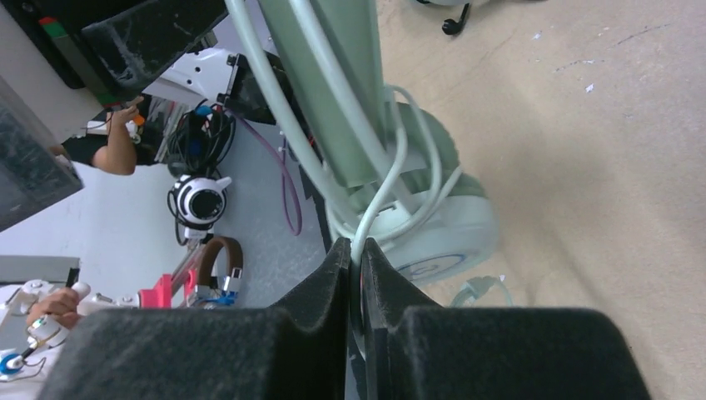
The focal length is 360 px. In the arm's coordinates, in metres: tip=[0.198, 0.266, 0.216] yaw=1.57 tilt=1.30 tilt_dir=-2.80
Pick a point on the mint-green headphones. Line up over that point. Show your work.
Mint-green headphones: at (433, 225)
Where the gripper would land: (411, 249)
Gap right in the picture ~ 0.008 m
Gap up in the picture ~ 0.011 m
Picture right, in the arm's axes = (cos(yaw), sin(yaw)) = (cos(1.57), sin(1.57)) = (0.001, 1.000)
Picture up, in the arm's axes = (-sin(yaw), cos(yaw)) = (-1.000, 0.001)
Move = gap right * picture right + gap up * picture up = 0.008 * (0.001, 1.000) + 0.011 * (-1.000, 0.001) = (-0.011, 0.008) m
New position = tip + move = (0.198, 0.266) + (-0.011, 0.008) = (0.187, 0.274) m
Distance to move = sqrt((-0.011)**2 + 0.008**2) = 0.014 m
Lined up before moving (within 0.02 m)? 0.014 < 0.02, so yes
